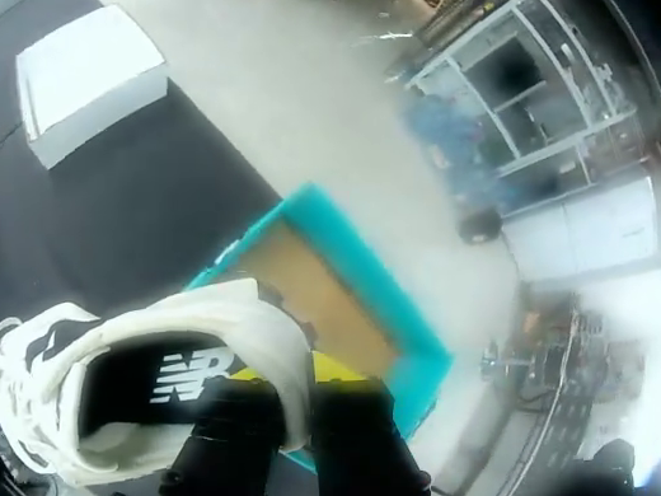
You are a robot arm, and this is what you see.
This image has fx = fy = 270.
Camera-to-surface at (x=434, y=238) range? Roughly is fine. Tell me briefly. About 186 cm.
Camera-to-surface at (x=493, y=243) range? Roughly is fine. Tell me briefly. About 229 cm.
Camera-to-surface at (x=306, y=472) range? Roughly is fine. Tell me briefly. About 40 cm.
